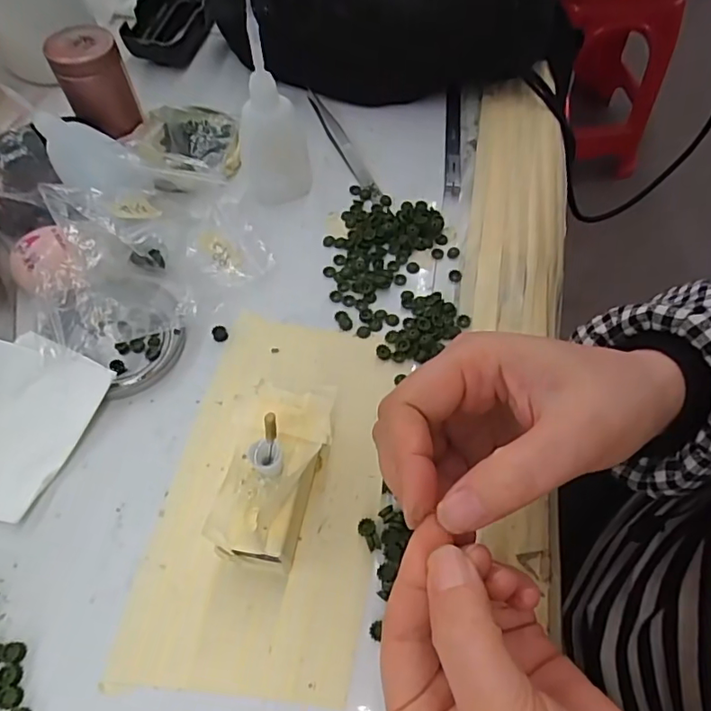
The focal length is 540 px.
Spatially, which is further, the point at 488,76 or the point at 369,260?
the point at 488,76

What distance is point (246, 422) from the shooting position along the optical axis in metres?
0.265

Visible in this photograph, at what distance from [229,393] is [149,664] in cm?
13.7

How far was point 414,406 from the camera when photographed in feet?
0.640

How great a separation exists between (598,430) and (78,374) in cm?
26.2

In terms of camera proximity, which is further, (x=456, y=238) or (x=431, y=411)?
(x=456, y=238)

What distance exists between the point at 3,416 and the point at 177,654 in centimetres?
15.2

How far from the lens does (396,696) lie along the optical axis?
0.179 m

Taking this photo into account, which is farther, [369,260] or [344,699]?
[369,260]

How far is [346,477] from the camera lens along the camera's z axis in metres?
0.282

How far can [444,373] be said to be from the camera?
0.652 ft

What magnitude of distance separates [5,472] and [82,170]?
0.195 m

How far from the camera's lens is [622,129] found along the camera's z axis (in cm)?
145.7

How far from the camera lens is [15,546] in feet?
0.876

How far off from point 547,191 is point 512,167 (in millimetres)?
31

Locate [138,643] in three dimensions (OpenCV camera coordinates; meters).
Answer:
(-0.098, 0.131, 0.243)

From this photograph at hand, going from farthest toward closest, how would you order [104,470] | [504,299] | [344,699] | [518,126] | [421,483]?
1. [518,126]
2. [504,299]
3. [104,470]
4. [344,699]
5. [421,483]

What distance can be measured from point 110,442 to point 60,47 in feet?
0.868

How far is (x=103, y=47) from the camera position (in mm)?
374

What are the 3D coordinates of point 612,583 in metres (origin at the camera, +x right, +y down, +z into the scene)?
(0.157, 0.139, 0.315)

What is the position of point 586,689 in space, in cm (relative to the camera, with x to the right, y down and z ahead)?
(8.3, 12.0, 18.3)

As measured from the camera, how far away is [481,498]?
0.578 ft

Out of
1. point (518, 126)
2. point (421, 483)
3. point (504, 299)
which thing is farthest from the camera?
point (518, 126)
